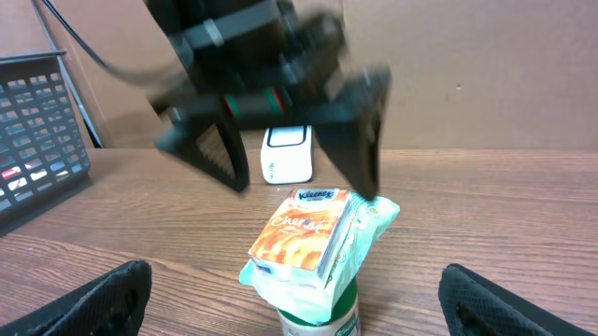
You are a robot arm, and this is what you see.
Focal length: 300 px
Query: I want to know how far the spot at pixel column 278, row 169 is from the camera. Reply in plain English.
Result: The spot at pixel column 278, row 169 sits about 53.3 centimeters away.
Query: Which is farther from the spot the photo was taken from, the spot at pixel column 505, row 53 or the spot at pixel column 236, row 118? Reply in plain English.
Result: The spot at pixel column 505, row 53 is further.
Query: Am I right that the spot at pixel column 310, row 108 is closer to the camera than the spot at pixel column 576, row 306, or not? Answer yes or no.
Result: Yes.
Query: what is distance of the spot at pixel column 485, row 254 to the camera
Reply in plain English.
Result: Depth: 33.0 centimeters.
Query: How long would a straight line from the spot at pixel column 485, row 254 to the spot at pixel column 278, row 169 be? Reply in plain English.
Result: About 32.6 centimeters, straight-line.
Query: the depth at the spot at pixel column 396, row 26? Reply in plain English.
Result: About 51.7 centimeters from the camera.
